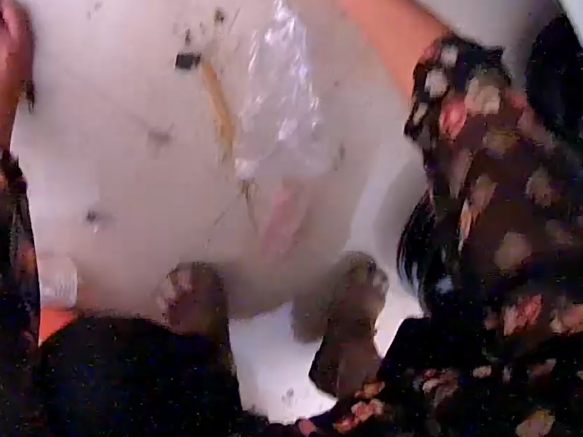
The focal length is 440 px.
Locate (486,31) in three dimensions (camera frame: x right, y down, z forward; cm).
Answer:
(25.3, -22.9, 48.3)

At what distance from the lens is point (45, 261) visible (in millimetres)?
529

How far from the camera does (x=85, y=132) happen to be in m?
0.467

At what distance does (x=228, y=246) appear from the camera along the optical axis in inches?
23.76

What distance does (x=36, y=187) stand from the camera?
483 mm

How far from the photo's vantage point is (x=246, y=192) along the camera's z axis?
0.562 meters

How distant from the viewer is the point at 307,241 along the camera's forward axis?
649mm

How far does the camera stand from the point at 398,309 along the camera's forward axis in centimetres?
70.1

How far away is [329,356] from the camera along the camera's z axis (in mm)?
734

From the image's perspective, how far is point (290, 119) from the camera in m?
0.516
